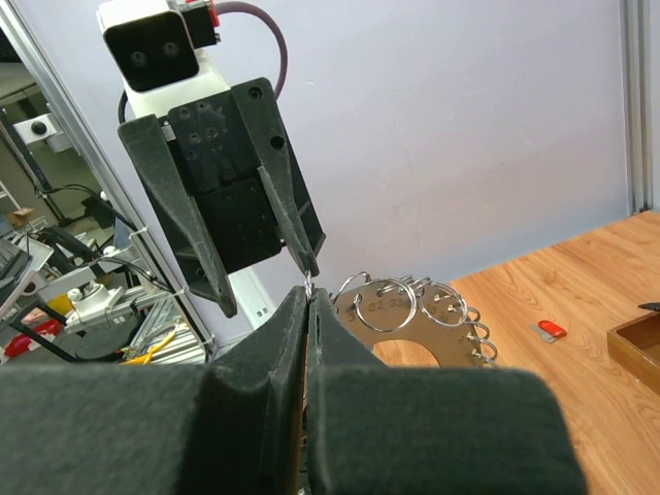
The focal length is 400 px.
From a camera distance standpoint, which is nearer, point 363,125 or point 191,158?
point 191,158

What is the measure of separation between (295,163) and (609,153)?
34.48 inches

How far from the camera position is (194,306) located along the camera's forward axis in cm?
90.3

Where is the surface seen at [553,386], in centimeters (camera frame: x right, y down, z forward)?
(31.8, 19.9, 55.9)

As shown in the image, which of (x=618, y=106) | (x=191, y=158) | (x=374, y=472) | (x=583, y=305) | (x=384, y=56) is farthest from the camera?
(x=618, y=106)

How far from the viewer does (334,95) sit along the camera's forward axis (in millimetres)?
755

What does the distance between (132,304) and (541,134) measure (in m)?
1.28

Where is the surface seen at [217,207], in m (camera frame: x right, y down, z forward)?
(-0.064, -0.022, 0.235)

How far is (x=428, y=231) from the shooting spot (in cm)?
87.9

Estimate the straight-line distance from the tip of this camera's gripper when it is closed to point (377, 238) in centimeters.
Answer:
73.9

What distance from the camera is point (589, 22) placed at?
0.73 meters

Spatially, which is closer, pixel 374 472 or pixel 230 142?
pixel 374 472

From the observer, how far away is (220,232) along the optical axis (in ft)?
0.78

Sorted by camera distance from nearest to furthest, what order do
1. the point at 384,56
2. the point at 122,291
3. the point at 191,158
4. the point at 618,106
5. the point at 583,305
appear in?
1. the point at 191,158
2. the point at 583,305
3. the point at 384,56
4. the point at 618,106
5. the point at 122,291

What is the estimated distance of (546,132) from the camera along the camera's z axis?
0.81m

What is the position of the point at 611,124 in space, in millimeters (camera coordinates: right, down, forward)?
(581, -247, 812)

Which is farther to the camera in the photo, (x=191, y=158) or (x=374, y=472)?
(x=191, y=158)

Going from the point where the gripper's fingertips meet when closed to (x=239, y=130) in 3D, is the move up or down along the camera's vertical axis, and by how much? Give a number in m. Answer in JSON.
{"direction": "up", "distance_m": 0.086}

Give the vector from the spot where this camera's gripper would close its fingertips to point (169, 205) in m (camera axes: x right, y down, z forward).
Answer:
(-0.072, -0.039, 0.051)

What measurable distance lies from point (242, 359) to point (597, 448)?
0.56 m

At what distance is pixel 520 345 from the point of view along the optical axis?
0.64 metres

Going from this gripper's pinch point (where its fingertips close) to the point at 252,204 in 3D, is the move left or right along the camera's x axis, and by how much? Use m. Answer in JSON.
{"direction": "left", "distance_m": 0.038}

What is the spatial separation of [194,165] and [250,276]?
1.244 ft

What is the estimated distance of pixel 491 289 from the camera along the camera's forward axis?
789 mm

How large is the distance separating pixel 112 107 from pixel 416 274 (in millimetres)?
700

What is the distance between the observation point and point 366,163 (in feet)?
2.66

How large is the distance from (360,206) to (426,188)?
0.14 metres
